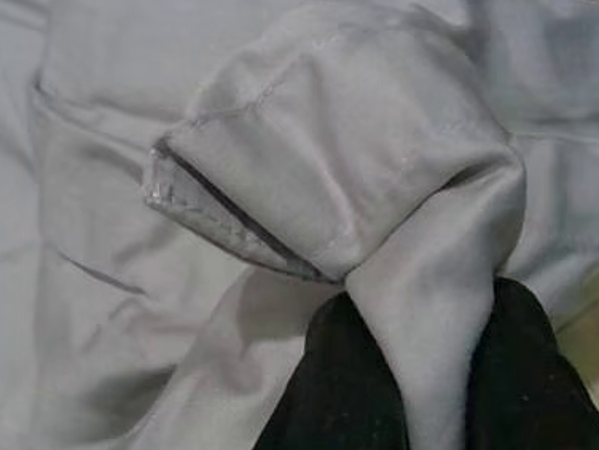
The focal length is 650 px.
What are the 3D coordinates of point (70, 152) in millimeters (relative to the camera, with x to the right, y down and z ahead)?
(-92, -29, 273)

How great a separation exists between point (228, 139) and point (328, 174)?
0.014 m

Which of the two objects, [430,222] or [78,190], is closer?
[430,222]

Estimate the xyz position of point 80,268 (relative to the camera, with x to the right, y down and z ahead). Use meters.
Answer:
(-0.083, 0.017, 0.253)

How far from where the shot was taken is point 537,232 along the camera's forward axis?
3.94 inches

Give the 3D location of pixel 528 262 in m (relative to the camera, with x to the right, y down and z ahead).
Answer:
(0.035, 0.006, 0.095)

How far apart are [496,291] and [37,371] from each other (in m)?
0.219

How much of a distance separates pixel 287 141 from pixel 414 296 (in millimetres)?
31

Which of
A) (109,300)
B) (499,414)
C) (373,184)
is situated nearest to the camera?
(499,414)

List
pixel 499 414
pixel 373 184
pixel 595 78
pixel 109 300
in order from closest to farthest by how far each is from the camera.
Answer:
pixel 499 414, pixel 373 184, pixel 595 78, pixel 109 300

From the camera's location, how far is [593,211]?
0.118 metres

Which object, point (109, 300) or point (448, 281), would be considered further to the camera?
point (109, 300)

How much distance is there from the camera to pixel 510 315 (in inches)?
2.72

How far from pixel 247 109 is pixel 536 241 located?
49mm

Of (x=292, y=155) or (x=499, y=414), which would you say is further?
(x=292, y=155)

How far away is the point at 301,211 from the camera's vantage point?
0.086 meters

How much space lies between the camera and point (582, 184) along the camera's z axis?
0.119m

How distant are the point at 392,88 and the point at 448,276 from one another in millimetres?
30

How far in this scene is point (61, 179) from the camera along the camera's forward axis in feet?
0.891

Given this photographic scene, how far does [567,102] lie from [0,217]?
22.9 centimetres

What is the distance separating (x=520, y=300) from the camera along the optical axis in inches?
2.82

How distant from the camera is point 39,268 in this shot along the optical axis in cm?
26.2

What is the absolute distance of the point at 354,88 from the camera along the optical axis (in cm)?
9.0
